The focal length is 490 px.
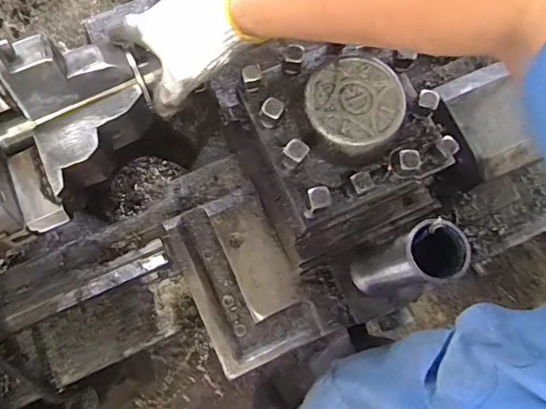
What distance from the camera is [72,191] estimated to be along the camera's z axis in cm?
46.4

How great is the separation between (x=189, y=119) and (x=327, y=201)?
1.375 feet

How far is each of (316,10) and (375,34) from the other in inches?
1.85

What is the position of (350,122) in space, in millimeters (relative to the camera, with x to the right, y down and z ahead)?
(62, -66, 399)

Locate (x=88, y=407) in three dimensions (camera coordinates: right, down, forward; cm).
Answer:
(-27.5, 30.4, 72.7)

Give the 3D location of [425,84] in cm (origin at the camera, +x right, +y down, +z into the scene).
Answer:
(20.7, -16.3, 67.7)

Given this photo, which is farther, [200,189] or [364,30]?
[200,189]

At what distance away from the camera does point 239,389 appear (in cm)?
133.7

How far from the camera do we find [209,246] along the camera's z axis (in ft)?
1.93

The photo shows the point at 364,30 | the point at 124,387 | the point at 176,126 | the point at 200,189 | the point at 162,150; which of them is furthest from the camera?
the point at 124,387

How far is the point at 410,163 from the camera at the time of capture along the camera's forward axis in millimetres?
409

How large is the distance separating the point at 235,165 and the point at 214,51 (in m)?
0.24

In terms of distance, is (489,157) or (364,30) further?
(489,157)

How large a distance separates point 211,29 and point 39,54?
0.508 feet

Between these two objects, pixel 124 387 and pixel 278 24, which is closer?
pixel 278 24

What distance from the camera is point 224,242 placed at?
1.911ft

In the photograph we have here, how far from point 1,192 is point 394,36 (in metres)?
0.34

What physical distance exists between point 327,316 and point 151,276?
246mm

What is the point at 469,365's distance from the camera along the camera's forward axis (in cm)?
29.7

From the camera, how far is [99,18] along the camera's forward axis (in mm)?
634

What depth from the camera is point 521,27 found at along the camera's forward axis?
28.8 cm

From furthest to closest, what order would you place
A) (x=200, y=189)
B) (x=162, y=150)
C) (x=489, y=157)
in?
1. (x=162, y=150)
2. (x=200, y=189)
3. (x=489, y=157)

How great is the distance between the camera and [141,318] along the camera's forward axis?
25.99 inches
